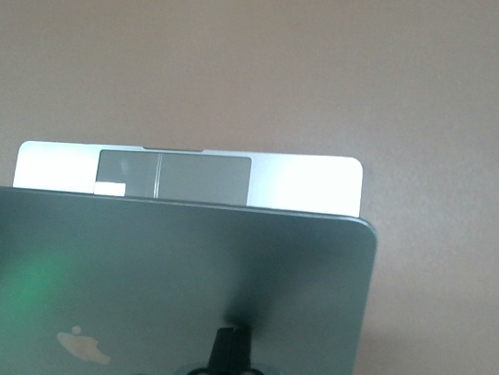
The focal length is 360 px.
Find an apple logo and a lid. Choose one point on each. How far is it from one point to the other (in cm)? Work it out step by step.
Apple logo: at (83, 345), depth ≈ 18.8 cm
Lid: at (166, 276), depth ≈ 14.6 cm
Gap across the image ≈ 7.0 cm
Depth gap = 18.8 - 14.6 = 4.2 cm
Distance = √(gap across the image² + depth gap²) = √(7.0² + 4.2²) = 8.2 cm
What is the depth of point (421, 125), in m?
0.263
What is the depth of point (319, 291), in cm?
13.5
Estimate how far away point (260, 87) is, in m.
0.292
